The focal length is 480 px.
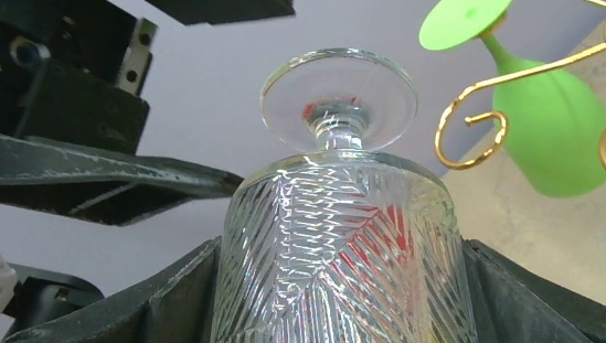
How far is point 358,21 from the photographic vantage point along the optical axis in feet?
2.141

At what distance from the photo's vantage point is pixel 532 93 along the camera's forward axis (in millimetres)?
320

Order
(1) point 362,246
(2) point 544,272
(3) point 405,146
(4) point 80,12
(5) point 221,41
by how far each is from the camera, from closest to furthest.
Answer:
(1) point 362,246 < (4) point 80,12 < (2) point 544,272 < (5) point 221,41 < (3) point 405,146

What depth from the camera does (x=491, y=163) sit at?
68.7 cm

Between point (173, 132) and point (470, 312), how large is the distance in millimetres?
601

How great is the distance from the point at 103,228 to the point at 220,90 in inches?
10.07

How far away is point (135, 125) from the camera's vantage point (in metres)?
0.231

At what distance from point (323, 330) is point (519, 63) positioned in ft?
0.966

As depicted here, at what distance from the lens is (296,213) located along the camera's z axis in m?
0.113

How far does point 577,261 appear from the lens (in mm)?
501

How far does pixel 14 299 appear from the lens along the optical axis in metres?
0.451

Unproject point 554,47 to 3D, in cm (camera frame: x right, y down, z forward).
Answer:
(40.2, -19.7, 71.9)

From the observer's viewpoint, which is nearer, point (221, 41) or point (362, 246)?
point (362, 246)

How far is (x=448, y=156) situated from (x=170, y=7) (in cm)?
62.5

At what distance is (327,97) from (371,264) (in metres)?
0.066

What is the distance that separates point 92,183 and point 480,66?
65.5cm

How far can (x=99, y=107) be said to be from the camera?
21.8 cm

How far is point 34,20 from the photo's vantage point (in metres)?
0.196

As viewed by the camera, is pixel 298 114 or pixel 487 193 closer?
pixel 298 114

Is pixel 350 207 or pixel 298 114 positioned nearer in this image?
pixel 350 207

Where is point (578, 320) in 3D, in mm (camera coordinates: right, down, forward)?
(50, 27, 83)

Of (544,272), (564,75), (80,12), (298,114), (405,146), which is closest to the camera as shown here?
(298,114)

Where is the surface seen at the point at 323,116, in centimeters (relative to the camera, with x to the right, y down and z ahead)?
(0.7, -1.8, 15.5)
